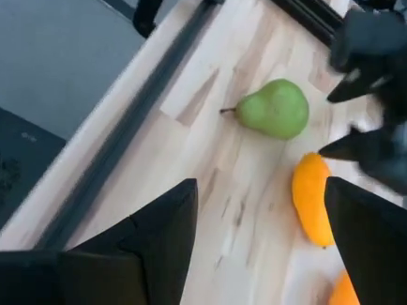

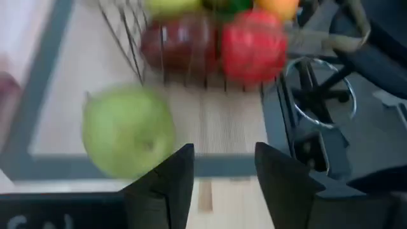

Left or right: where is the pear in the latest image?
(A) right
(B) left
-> B
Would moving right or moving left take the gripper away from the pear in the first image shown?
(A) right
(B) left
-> B
